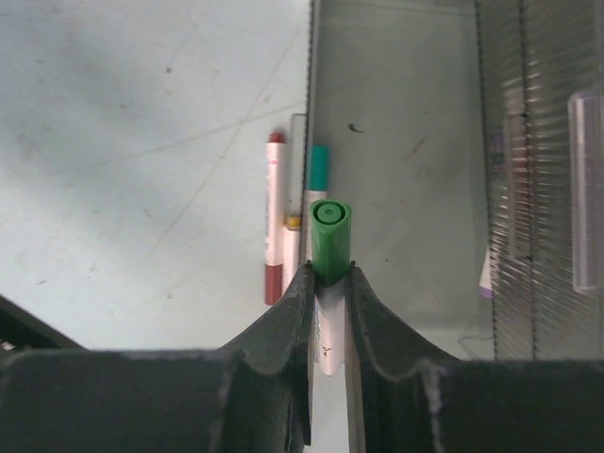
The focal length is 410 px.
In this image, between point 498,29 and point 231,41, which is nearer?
point 498,29

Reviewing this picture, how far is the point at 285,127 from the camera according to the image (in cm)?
28.9

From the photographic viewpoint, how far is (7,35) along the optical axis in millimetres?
289

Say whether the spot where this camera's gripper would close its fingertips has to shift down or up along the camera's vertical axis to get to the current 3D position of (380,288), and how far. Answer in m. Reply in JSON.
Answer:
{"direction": "down", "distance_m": 0.029}

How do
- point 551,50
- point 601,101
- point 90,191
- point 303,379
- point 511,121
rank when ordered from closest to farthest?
point 303,379 → point 601,101 → point 551,50 → point 511,121 → point 90,191

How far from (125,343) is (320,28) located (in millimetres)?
271

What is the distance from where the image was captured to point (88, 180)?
301mm

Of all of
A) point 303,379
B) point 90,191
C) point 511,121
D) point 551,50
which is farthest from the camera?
point 90,191

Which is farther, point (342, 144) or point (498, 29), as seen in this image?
point (342, 144)

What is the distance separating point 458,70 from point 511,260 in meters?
0.146

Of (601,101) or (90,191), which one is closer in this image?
(601,101)

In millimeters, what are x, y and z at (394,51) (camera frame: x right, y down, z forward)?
(64, -122, 277)

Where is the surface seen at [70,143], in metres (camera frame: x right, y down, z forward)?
(-0.162, -0.058, 0.298)

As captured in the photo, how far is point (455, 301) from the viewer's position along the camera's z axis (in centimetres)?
29.9

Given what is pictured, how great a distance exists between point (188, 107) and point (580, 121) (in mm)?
241

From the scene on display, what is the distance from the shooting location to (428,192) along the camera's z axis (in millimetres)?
289

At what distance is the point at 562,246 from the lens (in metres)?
0.155

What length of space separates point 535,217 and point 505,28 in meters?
0.093

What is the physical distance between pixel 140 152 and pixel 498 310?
0.260 m

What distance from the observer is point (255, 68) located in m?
0.284

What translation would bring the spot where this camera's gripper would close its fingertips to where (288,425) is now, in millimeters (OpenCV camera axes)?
(-13, 12, -91)

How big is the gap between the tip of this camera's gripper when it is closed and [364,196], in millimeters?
153

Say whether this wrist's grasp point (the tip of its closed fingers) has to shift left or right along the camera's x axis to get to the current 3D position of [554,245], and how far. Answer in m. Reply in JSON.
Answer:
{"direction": "right", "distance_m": 0.094}

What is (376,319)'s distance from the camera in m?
0.093

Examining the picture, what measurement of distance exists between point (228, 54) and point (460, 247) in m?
0.214

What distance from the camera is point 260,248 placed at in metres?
0.303

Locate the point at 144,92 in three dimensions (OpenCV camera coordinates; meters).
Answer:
(-0.108, -0.093, 0.290)
